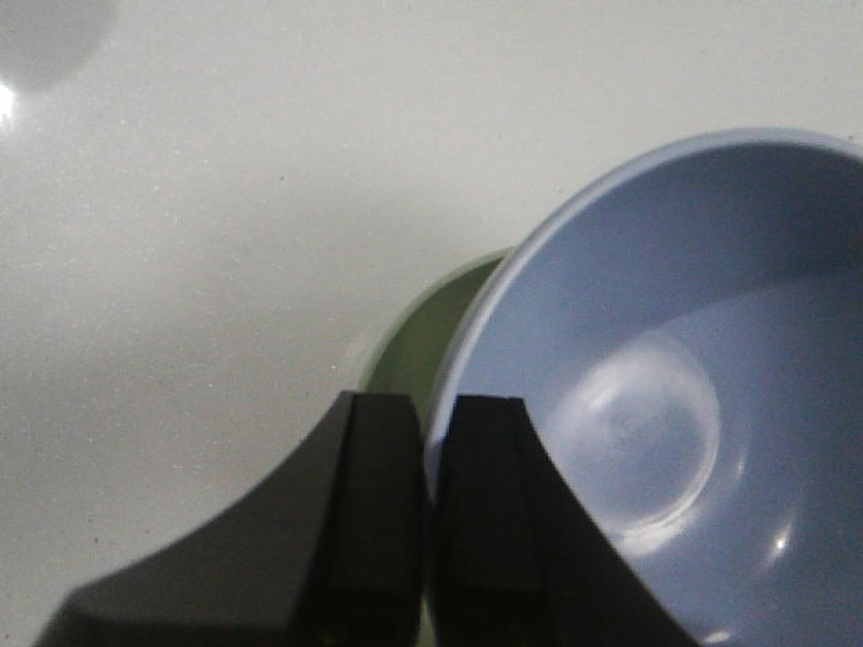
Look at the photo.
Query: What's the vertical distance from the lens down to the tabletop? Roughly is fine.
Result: ~24 centimeters
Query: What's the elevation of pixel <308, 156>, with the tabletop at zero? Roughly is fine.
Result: ~0 centimeters
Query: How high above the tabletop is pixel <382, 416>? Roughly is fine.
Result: ~13 centimeters
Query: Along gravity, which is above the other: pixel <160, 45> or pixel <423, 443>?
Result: pixel <423, 443>
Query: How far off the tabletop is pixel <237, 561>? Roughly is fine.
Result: ~17 centimeters
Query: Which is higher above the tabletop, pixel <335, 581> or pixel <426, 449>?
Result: pixel <335, 581>
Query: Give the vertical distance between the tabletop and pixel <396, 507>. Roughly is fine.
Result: ~16 centimeters
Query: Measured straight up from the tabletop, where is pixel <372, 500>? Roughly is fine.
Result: ~15 centimeters
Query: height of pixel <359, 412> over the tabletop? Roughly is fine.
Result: ~13 centimeters
